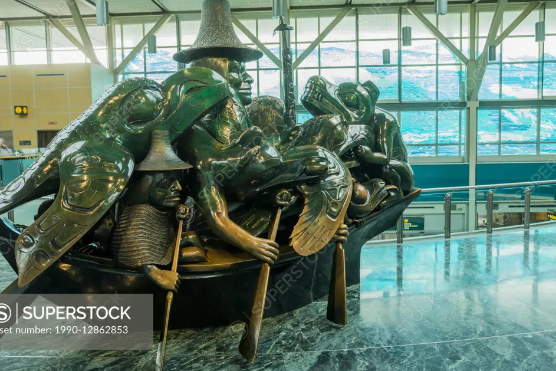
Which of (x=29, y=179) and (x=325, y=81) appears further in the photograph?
(x=325, y=81)

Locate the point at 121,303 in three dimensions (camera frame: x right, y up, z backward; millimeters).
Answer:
(-870, -654, -2763)

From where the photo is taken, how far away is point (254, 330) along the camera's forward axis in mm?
2602

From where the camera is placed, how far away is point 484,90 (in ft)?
57.5

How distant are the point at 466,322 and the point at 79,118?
2.71 meters

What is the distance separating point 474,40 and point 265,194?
16095 mm

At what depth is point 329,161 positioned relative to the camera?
2964mm

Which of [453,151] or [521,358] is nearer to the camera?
[521,358]

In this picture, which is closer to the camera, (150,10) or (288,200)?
(288,200)

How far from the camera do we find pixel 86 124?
2.61 meters

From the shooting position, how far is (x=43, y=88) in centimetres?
1539

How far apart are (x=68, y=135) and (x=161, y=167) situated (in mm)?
523

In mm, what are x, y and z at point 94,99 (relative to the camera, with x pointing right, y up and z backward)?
(-5624, 2632, -15242)

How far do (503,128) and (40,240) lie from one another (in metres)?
17.9

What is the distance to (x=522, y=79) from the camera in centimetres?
1732

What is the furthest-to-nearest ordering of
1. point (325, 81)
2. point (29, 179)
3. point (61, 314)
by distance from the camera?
1. point (325, 81)
2. point (61, 314)
3. point (29, 179)

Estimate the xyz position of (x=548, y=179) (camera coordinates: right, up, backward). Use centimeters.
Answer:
(949, 23, -1734)

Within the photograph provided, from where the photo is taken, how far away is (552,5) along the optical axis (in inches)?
666

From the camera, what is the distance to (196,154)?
280 cm

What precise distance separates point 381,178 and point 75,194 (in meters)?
2.33

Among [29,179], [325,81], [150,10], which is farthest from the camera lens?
[150,10]

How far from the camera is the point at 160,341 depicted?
2573 millimetres

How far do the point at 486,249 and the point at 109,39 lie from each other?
15675 mm
